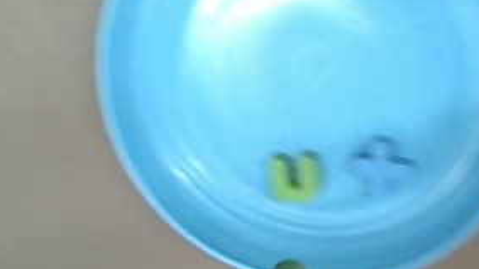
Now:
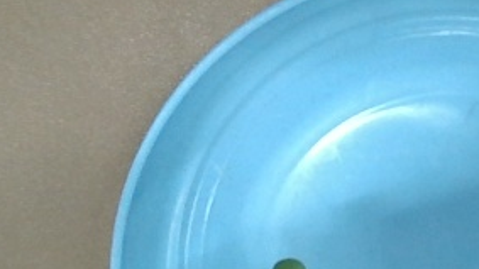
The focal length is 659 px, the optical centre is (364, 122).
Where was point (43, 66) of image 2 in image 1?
out of view
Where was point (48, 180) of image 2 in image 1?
out of view
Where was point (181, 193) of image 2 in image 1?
[149, 3]
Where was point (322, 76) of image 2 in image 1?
out of view
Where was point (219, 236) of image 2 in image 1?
[173, 36]
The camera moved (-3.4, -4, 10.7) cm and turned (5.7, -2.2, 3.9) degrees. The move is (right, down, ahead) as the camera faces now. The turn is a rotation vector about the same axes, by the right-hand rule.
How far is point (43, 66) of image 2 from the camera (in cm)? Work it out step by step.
In image 1: out of view, so can't triangulate
Depth ≈ 21.1 cm
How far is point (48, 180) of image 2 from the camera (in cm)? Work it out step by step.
In image 1: out of view, so can't triangulate
Depth ≈ 21.8 cm
